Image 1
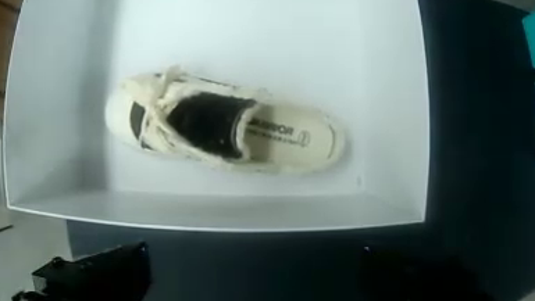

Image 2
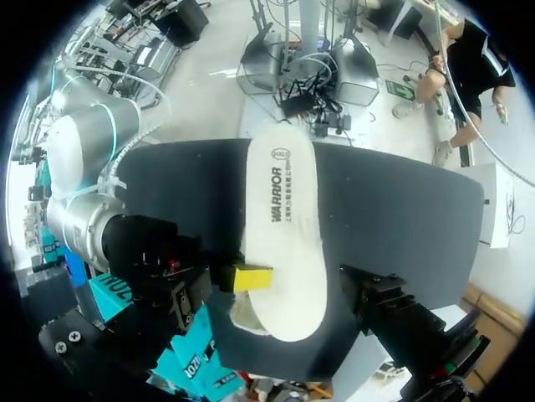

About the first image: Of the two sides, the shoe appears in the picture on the left.
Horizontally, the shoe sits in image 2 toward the right.
